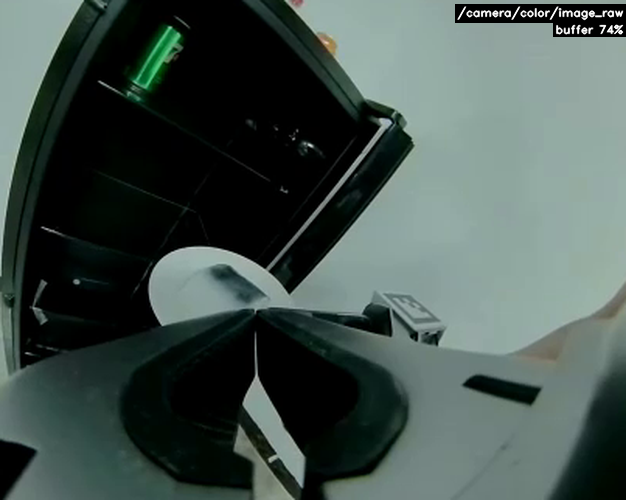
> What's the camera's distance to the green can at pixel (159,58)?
18.7 centimeters
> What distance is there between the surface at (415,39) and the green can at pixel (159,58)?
72.5 centimeters
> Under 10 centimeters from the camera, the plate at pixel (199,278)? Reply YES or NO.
NO
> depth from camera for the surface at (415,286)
61.7 centimeters
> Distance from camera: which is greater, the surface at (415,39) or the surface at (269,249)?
The surface at (415,39)
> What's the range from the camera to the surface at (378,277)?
65.0 centimeters
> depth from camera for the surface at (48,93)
8.0 centimeters
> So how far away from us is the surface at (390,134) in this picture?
29.0 centimeters
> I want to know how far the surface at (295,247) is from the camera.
34.8 centimeters
